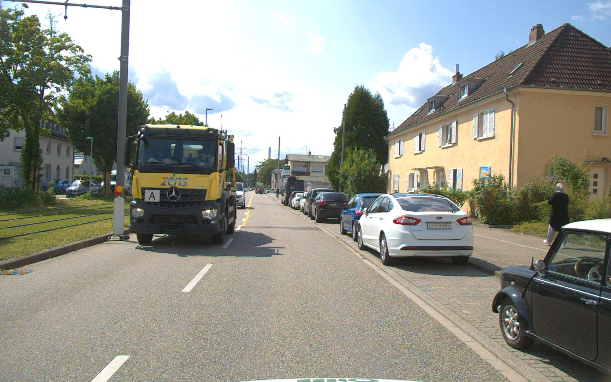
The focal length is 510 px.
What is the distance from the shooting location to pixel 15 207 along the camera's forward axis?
26696 mm

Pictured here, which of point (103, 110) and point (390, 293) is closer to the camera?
point (390, 293)

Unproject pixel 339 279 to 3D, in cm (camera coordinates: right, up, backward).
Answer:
(51, -153, -906)

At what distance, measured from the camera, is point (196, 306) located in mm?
6819

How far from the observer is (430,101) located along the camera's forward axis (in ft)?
131

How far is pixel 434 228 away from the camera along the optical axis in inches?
399

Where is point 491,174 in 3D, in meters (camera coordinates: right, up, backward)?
(8.93, 0.63, -25.40)

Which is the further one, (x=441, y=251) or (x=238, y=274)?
(x=441, y=251)

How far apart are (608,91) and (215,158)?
19829 millimetres

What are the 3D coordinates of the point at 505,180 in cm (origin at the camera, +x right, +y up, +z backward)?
(950, 33, -2499)

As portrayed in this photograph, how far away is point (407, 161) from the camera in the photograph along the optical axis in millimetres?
42002

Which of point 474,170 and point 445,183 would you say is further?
point 445,183

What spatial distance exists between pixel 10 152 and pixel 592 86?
197 feet

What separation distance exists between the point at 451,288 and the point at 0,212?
76.8 ft

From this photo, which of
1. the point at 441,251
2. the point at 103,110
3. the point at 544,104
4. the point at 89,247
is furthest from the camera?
the point at 103,110

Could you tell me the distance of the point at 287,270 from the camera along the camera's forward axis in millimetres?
9980

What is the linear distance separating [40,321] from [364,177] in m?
45.0

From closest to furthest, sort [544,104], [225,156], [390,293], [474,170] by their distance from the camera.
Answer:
[390,293], [225,156], [544,104], [474,170]

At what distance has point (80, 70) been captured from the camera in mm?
34660

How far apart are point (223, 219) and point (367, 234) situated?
4.12 metres

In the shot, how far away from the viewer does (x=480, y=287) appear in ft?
27.2

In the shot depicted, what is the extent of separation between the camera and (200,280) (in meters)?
8.67

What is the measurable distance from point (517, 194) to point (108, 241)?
52.4ft
